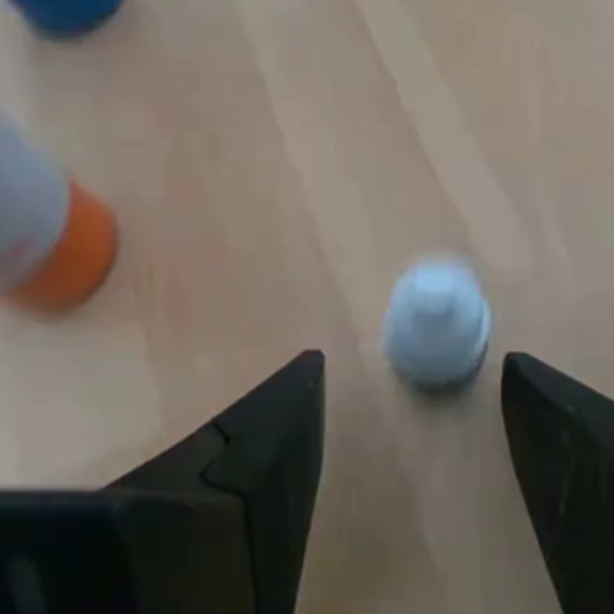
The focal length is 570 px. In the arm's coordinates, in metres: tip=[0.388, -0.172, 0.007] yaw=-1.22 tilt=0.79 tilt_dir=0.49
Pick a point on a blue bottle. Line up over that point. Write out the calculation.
Blue bottle: at (65, 9)
Spot straight below the gripper: (419, 409)
Offset right in the picture ≈ -0.098 m
Offset up in the picture ≈ 0.118 m
Picture right, in the arm's axes = (cos(yaw), sin(yaw)) = (cos(-1.22), sin(-1.22)) = (0.344, -0.939)
Picture up, in the arm's axes = (-sin(yaw), cos(yaw)) = (0.939, 0.344)
Move = offset right · picture right + offset up · picture up = -0.098 · (0.344, -0.939) + 0.118 · (0.939, 0.344) = (0.077, 0.133) m
Target = tip + move = (0.388, -0.172) + (0.077, 0.133) = (0.465, -0.039) m
Distance to move = √(0.077² + 0.133²) = 0.154 m
Lined up already (within 0.02 m)? 0.154 ≥ 0.02, so no
